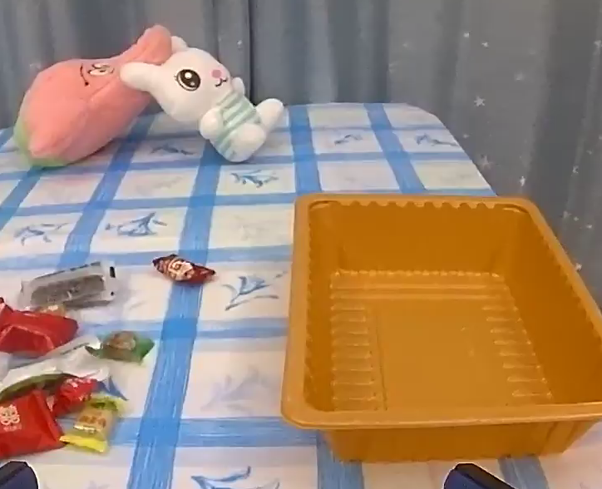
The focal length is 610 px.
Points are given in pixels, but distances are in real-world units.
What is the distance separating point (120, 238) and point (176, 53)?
10.30 inches

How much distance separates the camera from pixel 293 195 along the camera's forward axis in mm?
668

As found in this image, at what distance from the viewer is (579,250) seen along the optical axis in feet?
4.02

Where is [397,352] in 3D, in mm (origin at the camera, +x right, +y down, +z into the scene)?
(72, 78, 452)

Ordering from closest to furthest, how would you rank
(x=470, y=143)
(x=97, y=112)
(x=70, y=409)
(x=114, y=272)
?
(x=70, y=409) < (x=114, y=272) < (x=97, y=112) < (x=470, y=143)

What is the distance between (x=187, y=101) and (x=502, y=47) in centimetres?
54.7

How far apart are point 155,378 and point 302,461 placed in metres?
0.13

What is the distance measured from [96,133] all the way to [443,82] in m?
0.57

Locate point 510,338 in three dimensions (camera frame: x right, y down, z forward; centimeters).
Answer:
(16.4, 6.9, 46.3)

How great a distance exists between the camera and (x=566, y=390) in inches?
15.20

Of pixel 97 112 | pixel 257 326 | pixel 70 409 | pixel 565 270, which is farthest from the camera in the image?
pixel 97 112

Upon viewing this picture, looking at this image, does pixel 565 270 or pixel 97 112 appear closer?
pixel 565 270

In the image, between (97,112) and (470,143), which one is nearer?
(97,112)

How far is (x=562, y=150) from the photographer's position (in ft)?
3.59

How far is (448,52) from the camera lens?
3.203 feet

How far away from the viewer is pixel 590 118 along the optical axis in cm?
108.3

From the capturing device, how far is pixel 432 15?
3.093 ft

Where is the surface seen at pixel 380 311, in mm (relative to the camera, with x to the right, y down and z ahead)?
(64, 53, 495)

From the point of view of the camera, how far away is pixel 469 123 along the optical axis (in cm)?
102.6

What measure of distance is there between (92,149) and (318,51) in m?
0.37

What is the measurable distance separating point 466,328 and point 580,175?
82.4 cm

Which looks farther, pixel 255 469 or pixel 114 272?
pixel 114 272

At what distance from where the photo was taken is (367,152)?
0.77 m
